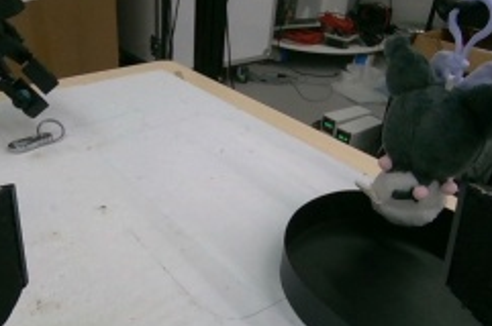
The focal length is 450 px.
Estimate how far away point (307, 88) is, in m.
2.53
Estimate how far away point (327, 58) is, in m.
3.02
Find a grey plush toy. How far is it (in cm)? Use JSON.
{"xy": [452, 113], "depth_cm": 26.9}
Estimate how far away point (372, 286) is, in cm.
31.3
